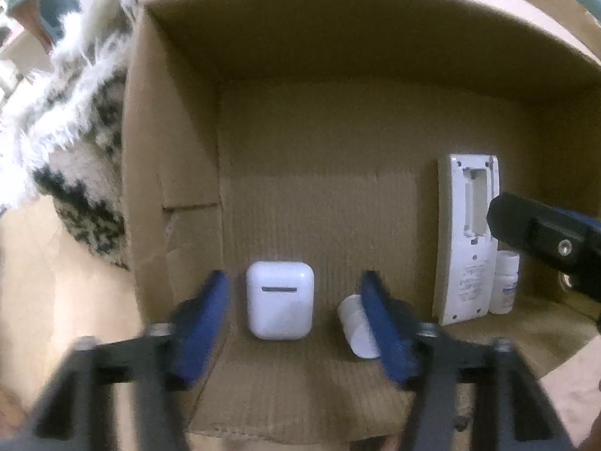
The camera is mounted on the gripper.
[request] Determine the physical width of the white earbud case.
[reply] Around 1.7 in across.
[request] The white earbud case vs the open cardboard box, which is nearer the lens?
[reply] The open cardboard box is closer to the camera.
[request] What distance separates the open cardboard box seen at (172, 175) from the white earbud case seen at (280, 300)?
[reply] ~3.9 in
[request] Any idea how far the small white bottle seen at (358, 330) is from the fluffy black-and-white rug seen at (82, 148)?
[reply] Close to 8.4 in.
